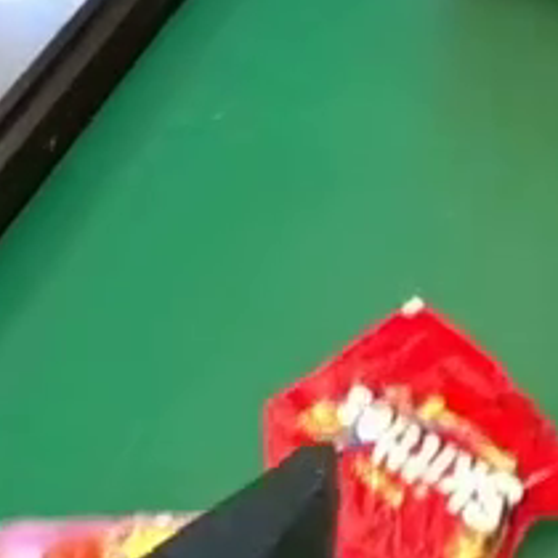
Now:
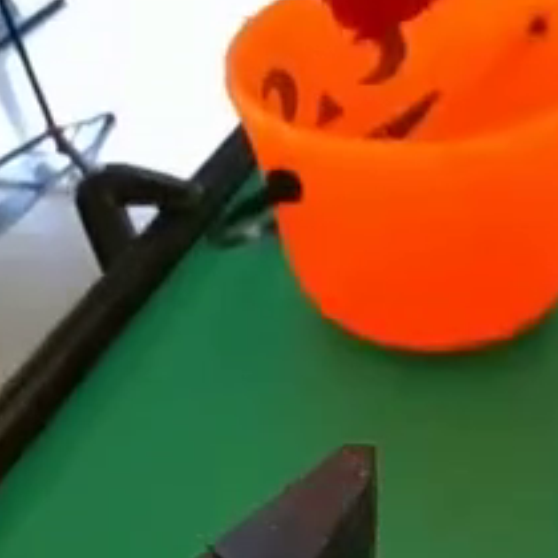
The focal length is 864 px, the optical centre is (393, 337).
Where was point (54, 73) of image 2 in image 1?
out of view
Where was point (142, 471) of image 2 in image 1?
[265, 115]
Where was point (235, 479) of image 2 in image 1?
[387, 124]
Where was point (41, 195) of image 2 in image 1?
out of view
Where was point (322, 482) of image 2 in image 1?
on the gripper
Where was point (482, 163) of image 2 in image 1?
out of view
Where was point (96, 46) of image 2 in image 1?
out of view
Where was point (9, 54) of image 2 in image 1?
out of view
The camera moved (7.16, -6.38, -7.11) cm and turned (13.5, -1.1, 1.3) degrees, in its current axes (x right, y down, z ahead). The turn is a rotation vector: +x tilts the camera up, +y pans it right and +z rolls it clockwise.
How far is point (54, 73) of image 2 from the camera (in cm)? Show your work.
Match in image 1: out of view, so can't triangulate
Depth by eye ~ 253.6 cm
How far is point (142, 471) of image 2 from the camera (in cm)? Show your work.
Match in image 1: (265, 115)
Lens distortion: small
Without the rotation = (265, 115) rotated by (-13.5, 1.1, -1.3) degrees = (283, 326)
Parallax in y = 326 - 471 = -145 px
Pixels from centre = 326 - 337 = -11 px
Depth = (focal length * move down - pixels from centre * move ahead) / parallax = (864 * (-6.38) - (-11) * (-7.11)) / (-145) = (-5512.32 - 78.21) / (-145) = -5590.53 / (-145) = 38.6 cm
